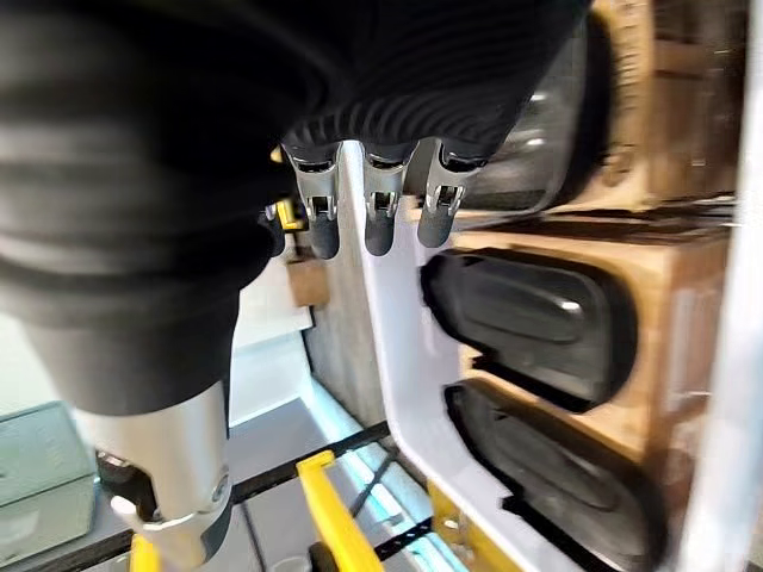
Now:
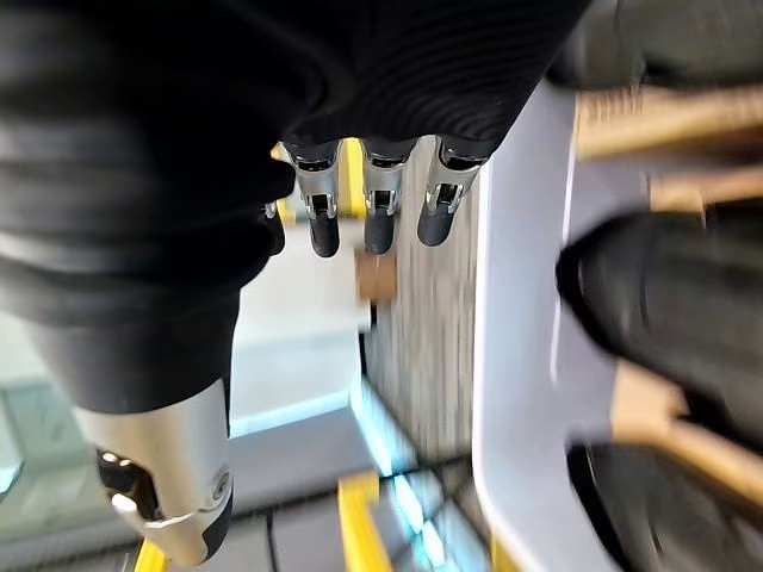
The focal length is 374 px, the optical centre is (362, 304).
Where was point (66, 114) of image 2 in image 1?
on the gripper
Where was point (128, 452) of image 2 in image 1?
on the gripper
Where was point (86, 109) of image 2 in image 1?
on the gripper
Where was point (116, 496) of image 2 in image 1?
on the gripper
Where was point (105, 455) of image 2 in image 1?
on the gripper
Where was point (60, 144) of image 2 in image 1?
on the gripper
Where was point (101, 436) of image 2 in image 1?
on the gripper
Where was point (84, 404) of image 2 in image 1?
on the gripper
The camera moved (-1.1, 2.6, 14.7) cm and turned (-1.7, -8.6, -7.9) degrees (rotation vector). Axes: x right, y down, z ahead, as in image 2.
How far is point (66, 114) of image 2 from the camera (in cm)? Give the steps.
Same point in image 1: it moves with the camera, so can't triangulate
Depth by eye ≈ 4.1 cm
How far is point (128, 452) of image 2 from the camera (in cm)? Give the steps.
Same point in image 1: it moves with the camera, so can't triangulate
Depth by eye ≈ 6.9 cm
